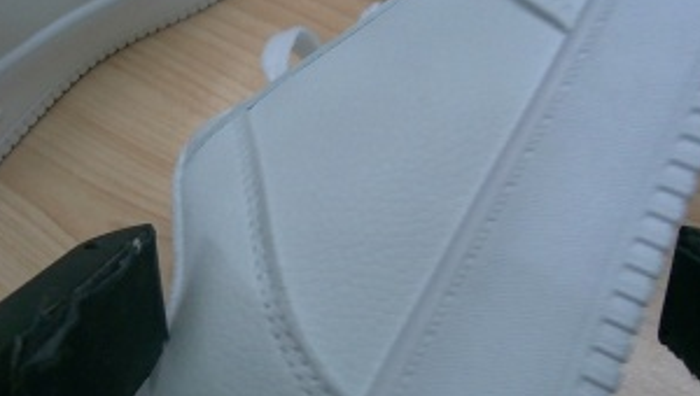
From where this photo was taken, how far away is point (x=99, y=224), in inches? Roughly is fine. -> 8 in
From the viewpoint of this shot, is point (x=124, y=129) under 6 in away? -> nope
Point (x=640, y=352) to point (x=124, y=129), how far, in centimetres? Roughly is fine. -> 21 cm
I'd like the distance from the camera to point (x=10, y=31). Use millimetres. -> 189 mm
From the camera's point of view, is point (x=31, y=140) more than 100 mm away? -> yep
